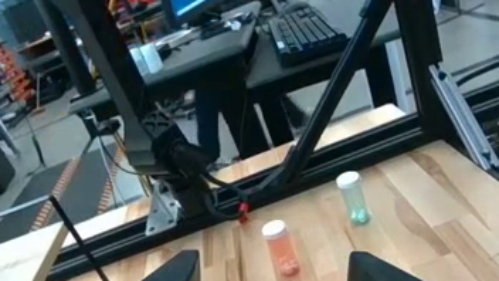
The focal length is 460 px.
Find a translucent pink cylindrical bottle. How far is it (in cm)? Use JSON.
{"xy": [275, 233], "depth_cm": 49.2}
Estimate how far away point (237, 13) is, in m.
1.290
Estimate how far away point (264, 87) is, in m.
0.987
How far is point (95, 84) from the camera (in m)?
1.150
